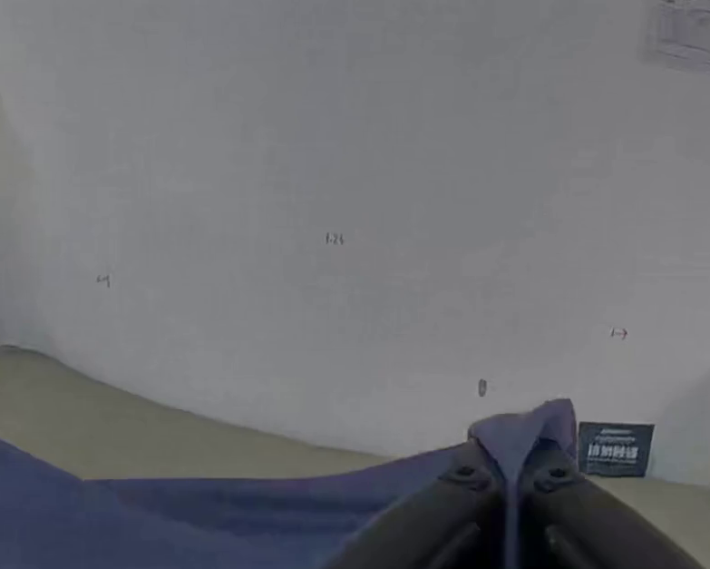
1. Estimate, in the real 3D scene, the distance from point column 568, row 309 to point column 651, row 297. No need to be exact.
About 7 in apart.
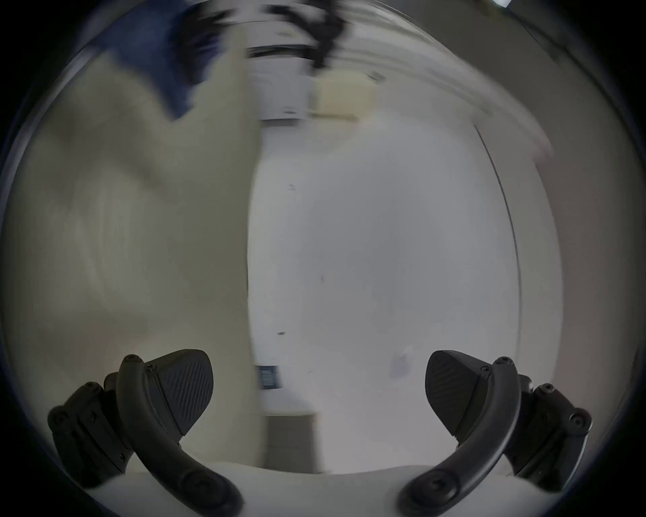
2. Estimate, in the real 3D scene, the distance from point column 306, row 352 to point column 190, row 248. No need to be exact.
About 37 in apart.
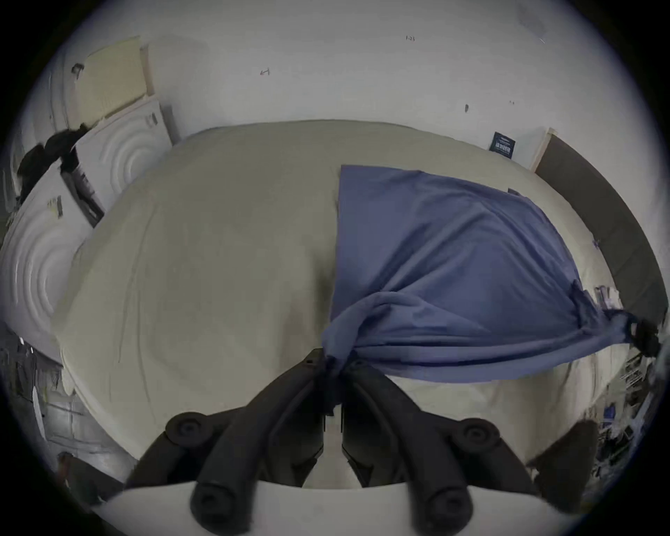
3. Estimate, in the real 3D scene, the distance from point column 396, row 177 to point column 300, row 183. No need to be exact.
About 7 in apart.
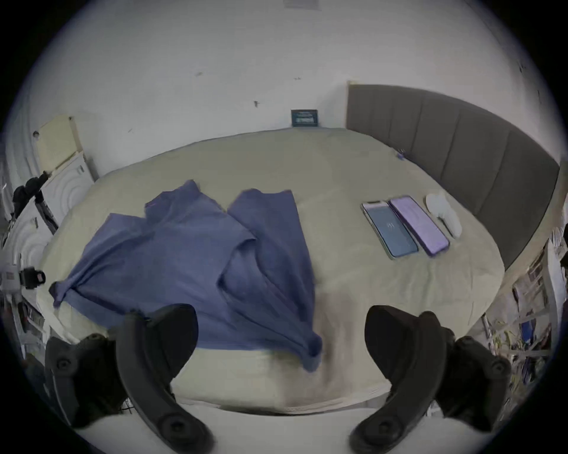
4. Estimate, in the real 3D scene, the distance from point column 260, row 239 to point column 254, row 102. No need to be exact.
About 39 in apart.
